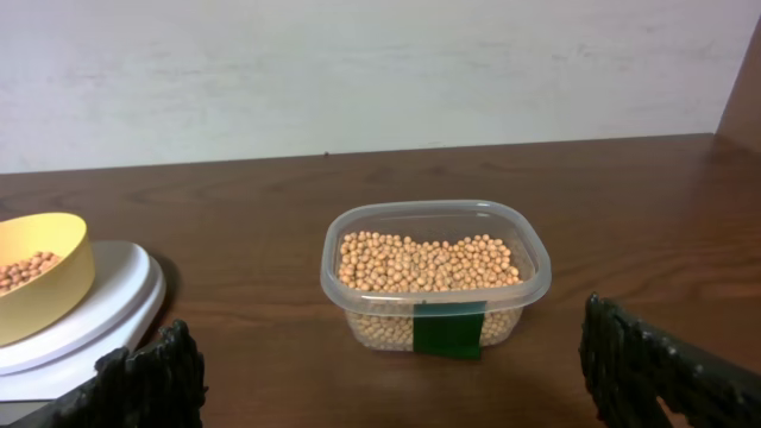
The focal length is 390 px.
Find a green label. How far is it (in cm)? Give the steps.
Position in the image: (447, 334)
Opposite edges: (414, 330), (480, 330)
Span in the image = 480 - 414 = 66 px
Actual span ~ 4.6 cm
Distance from the camera = focal length * actual span / span in the image = 390 * 4.6 / 66 = 27.2 cm
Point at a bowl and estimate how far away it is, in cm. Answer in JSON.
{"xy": [38, 302], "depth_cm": 26.0}
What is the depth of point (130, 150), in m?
0.604
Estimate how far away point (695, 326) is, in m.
0.300
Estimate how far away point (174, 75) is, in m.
0.548
